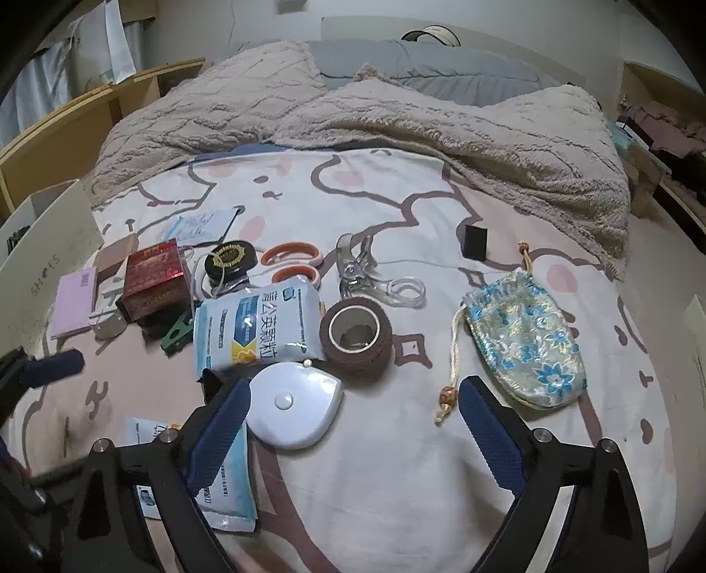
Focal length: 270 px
Q: checking depth order, the spot at <433, 219> or the spot at <321, 458> nearer the camera?
A: The spot at <321, 458>.
Q: In this image, which is closer: the spot at <484, 243> or the spot at <504, 128>?
A: The spot at <484, 243>.
Q: need distance the spot at <405, 501> to the spot at <433, 219>
A: ~26.2 centimeters.
